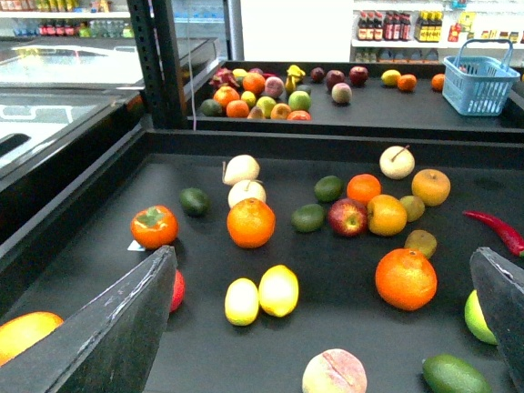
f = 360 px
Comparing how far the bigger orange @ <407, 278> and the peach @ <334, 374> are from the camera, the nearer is the peach.
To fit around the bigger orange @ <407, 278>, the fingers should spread 0.103 m.
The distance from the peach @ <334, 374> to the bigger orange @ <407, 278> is 0.207 m.
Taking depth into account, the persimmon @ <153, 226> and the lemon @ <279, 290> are 0.298 m apart.
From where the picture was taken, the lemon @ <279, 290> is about 0.592 m away.
